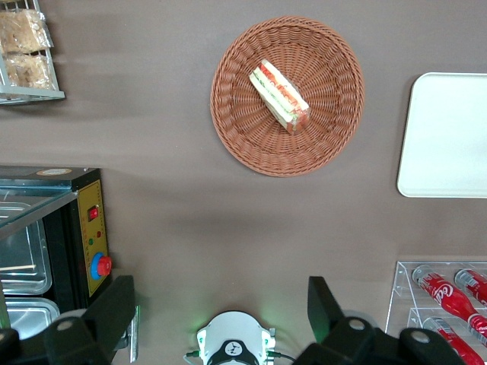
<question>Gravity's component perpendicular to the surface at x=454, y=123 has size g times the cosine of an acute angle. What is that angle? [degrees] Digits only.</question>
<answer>0</answer>
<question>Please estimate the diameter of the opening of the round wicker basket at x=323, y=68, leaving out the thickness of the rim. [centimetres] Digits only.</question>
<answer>27</answer>
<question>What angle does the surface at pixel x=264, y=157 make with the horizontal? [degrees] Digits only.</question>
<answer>42</answer>
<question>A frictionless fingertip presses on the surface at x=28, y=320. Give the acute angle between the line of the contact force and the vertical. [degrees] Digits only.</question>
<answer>2</answer>
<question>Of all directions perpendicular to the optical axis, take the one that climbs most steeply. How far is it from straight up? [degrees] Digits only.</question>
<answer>75</answer>
